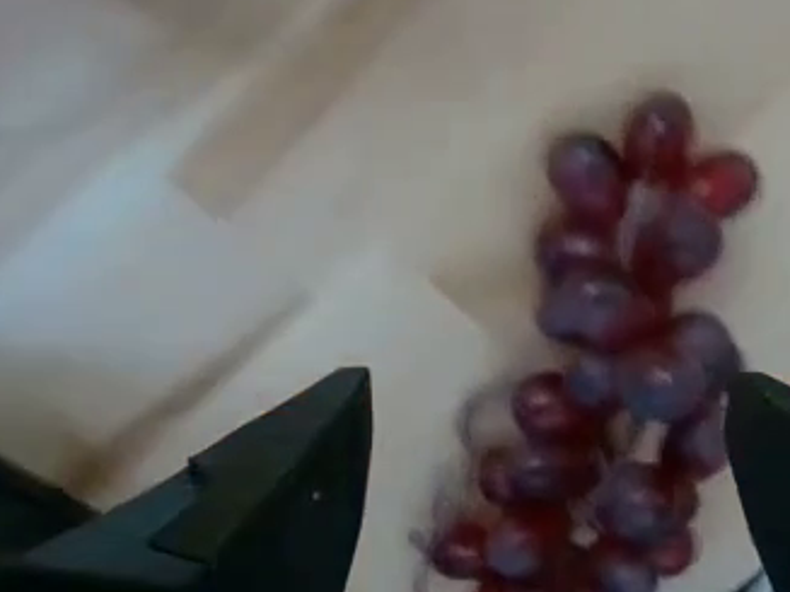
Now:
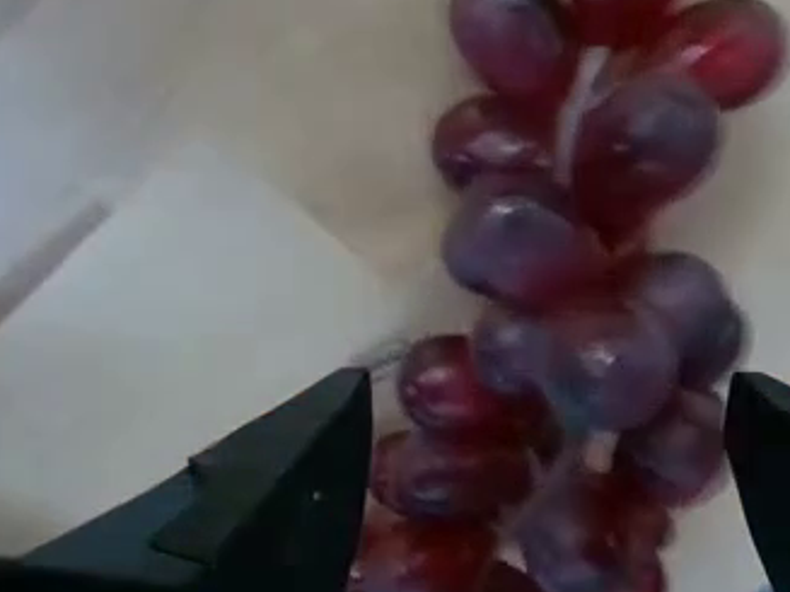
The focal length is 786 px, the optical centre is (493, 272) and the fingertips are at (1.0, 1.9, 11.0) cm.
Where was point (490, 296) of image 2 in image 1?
[577, 344]
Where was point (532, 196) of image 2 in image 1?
[605, 278]
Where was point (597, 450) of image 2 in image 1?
[649, 447]
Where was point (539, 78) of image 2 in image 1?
[605, 205]
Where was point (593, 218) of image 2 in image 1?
[647, 290]
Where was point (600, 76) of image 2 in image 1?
[645, 202]
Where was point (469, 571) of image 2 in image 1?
[558, 542]
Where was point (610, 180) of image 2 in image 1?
[655, 266]
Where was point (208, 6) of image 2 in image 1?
[392, 166]
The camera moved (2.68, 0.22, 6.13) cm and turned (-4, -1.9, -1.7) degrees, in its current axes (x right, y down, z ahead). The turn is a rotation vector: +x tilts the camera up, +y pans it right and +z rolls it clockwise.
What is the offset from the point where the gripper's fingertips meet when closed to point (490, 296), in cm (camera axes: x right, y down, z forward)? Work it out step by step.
Same point in image 1: (577, 344)
Lens distortion: small
Without the rotation = (577, 344) rotated by (4, 1.9, 1.7) degrees = (602, 292)
Parallax in x = 602 − 490 = 112 px
Pixels from centre = 602 − 493 = 109 px
Depth = (focal length × move right − pixels from centre × move ahead) / parallax = (786 × 2.68 − 109 × 6.13) / 112 = (2106.48 − 668.17) / 112 = 1438.31 / 112 = 12.8 cm
Right of the camera = (x − centre x) × depth / focal length = (490 − 493) × 12.8 / 786 = 0.0 cm
Down from the camera = (y − centre y) × depth / focal length = (296 − 272) × 12.8 / 786 = 0.4 cm
From the fingertips = (right, down, depth) − fingertips = (0.0, 0.4, 12.8) − (1.0, 1.9, 11.0) = (-1.0, -1.5, 1.8) cm
Would closing now pinch that exact spot? no
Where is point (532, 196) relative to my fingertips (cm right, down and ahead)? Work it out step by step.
Same point in image 1: (605, 278)
Lens distortion: small
Without the rotation = (605, 278) rotated by (4, 1.9, 1.7) degrees = (633, 227)
Parallax in x = 633 − 532 = 101 px
Pixels from centre = 633 − 493 = 140 px
Depth = (focal length × move right − pixels from centre × move ahead) / parallax = (786 × 2.68 − 140 × 6.13) / 101 = (2106.48 − 858.2) / 101 = 1248.28 / 101 = 12.4 cm
Right of the camera = (x − centre x) × depth / focal length = (532 − 493) × 12.4 / 786 = 0.6 cm
Down from the camera = (y − centre y) × depth / focal length = (196 − 272) × 12.4 / 786 = -1.2 cm
From the fingertips = (right, down, depth) − fingertips = (0.6, -1.2, 12.4) − (1.0, 1.9, 11.0) = (-0.4, -3.1, 1.4) cm
Would closing now pinch that exact spot? no
